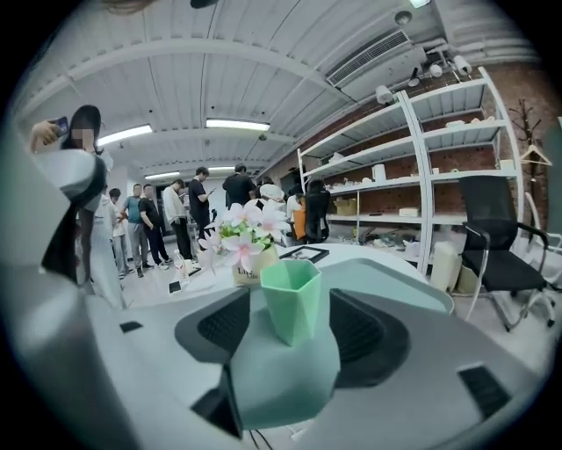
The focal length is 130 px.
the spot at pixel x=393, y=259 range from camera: 0.312 m
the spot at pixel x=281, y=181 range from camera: 4.089 m
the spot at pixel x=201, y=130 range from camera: 2.506 m
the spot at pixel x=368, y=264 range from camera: 0.316 m
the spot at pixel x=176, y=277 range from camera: 0.939 m
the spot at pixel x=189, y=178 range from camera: 5.319 m
